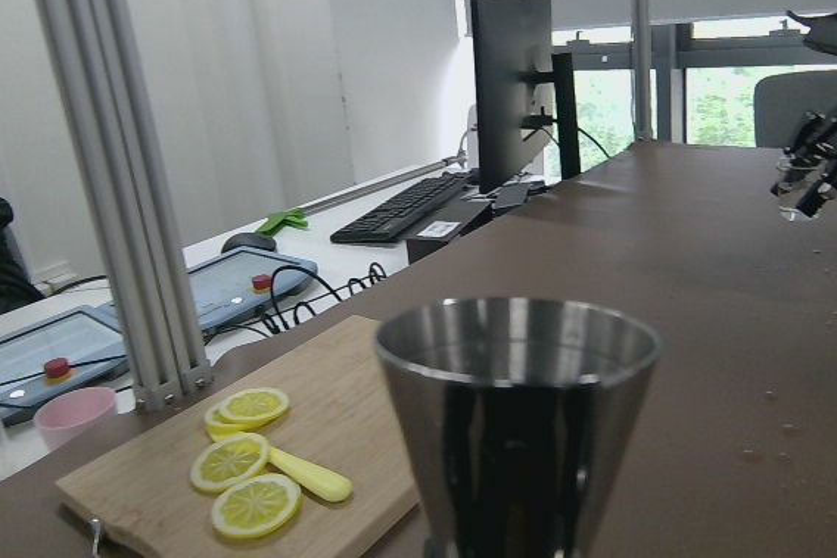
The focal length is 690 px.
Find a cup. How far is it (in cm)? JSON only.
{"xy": [517, 392], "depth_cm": 9.7}
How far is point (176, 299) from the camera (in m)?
0.630
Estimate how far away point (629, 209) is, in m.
1.097
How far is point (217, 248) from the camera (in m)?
1.406
